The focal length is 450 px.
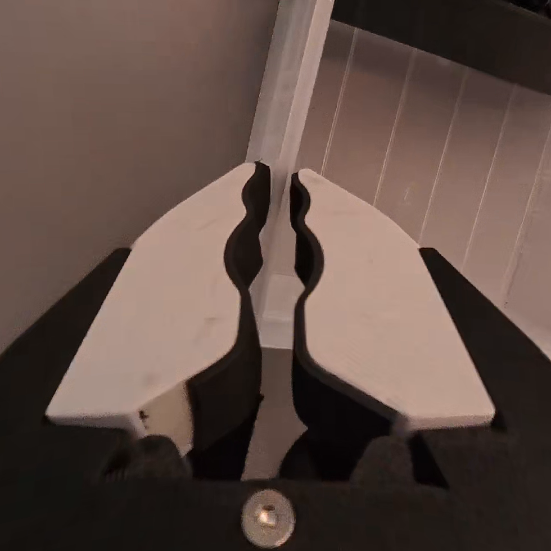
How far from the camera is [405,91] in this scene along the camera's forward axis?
0.737 feet

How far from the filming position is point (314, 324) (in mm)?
80

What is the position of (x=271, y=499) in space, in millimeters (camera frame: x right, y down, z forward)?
(0, 25, 57)

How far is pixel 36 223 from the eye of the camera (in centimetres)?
20.5

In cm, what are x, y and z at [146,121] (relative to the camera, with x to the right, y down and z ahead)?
(-5.9, -7.3, 20.2)

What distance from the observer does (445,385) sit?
71 millimetres

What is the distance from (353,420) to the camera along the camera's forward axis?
0.236 ft

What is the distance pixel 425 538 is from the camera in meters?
0.05

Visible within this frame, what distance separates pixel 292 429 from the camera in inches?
11.00

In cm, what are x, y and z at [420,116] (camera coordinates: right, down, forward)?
(7.8, -8.7, 23.2)

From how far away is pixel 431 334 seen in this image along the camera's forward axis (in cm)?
7.8

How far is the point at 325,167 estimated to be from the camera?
0.23 meters
